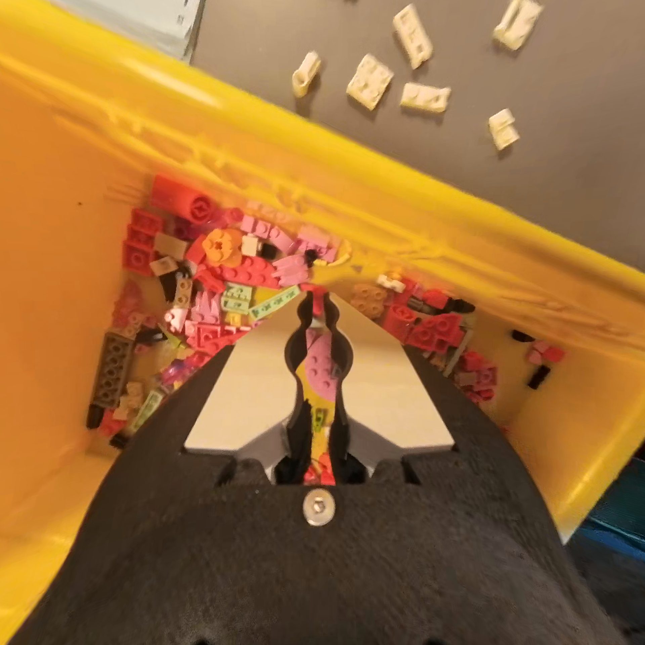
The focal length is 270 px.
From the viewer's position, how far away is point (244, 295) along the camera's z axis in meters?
0.156

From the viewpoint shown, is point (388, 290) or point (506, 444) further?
point (388, 290)

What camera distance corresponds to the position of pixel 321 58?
0.439 feet

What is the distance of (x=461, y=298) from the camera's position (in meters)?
0.157

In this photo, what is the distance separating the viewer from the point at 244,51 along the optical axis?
0.435ft

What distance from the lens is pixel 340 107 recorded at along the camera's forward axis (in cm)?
13.9

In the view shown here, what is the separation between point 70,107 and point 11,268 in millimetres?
62

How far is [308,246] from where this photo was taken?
14.7 cm

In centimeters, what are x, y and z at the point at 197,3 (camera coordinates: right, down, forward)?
(-5.8, -14.9, 12.6)

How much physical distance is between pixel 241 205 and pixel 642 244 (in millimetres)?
228

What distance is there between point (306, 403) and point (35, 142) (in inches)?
6.44

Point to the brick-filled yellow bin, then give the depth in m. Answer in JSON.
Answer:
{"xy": [244, 146], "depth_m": 0.063}

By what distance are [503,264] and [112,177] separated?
0.162 m

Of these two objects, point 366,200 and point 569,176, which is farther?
point 569,176

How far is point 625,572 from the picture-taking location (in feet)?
3.977

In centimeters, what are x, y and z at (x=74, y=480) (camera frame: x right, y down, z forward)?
(-15.0, 9.6, 16.3)

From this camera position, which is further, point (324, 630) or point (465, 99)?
point (465, 99)

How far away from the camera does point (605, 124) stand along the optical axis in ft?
0.468
